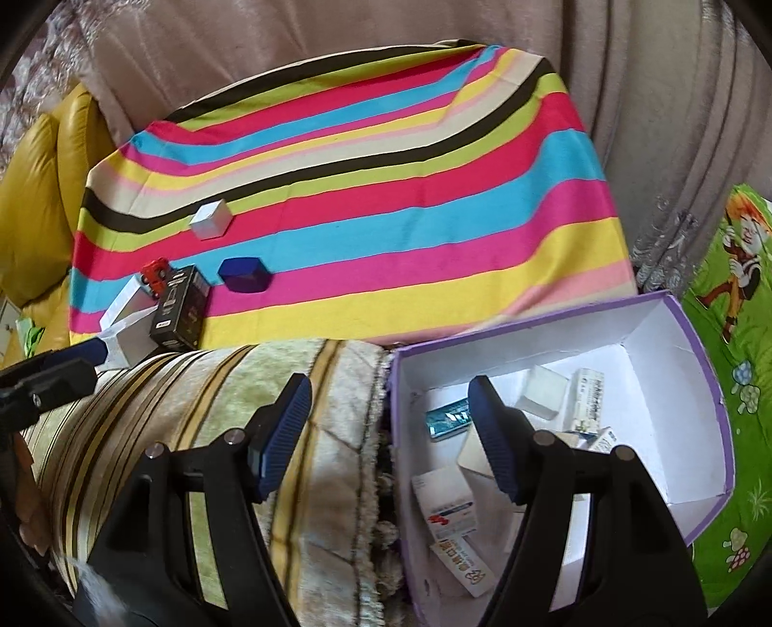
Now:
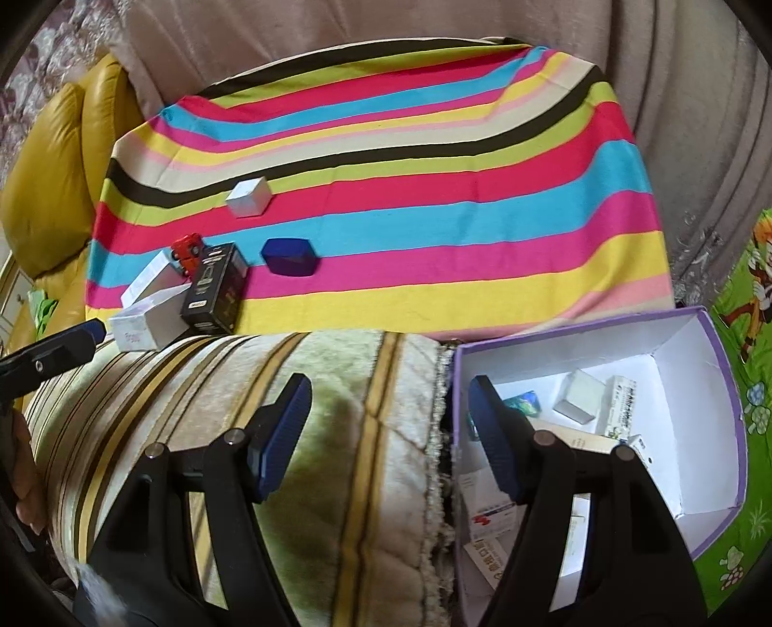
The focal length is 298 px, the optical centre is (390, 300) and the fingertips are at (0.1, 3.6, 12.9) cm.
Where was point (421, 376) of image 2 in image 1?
[357, 380]
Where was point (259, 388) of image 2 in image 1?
[208, 395]
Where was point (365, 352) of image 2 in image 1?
[302, 359]
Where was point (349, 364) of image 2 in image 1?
[286, 371]
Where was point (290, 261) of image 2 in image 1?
[245, 278]
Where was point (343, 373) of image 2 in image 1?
[280, 379]
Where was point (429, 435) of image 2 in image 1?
[364, 435]
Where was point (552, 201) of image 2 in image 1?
[497, 199]
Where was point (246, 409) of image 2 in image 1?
[196, 414]
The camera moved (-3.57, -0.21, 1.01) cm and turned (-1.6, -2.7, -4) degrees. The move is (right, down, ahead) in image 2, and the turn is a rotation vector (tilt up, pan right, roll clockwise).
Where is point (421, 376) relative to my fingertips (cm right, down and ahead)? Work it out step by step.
Same point in image 1: (357, 380)
Lens distortion: small
Without the rotation = (357, 380) rotated by (1.6, 2.7, 4) degrees = (366, 369)
Parallax in x = 366 - 421 = -55 px
Pixels from centre = 366 - 390 = -24 px
Depth = (focal length * move right - pixels from centre * move ahead) / parallax = (298 * (-3.57) - (-24) * 1.01) / (-55) = (-1063.86 - (-24.24)) / (-55) = -1039.62 / (-55) = 18.9 cm
Right of the camera = (x - centre x) * depth / focal length = (421 - 390) * 18.9 / 298 = 2.0 cm
Down from the camera = (y - centre y) * depth / focal length = (376 - 300) * 18.9 / 298 = 4.8 cm
From the fingertips = (right, down, depth) - fingertips = (2.0, 4.8, 18.9) - (0.1, 3.6, 12.9) = (1.9, 1.2, 6.0) cm
Between the fingers? no
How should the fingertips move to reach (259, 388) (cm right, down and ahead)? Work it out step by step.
Same point in image 1: (208, 395)
Lens distortion: too large to triangulate
Estimated depth ≈ 14.8 cm
Right of the camera ≈ -7.2 cm
Down from the camera ≈ 4.8 cm
From the fingertips = (right, down, depth) - fingertips = (-7.2, 4.8, 14.8) - (0.1, 3.6, 12.9) = (-7.3, 1.2, 1.9) cm
Between the fingers? no
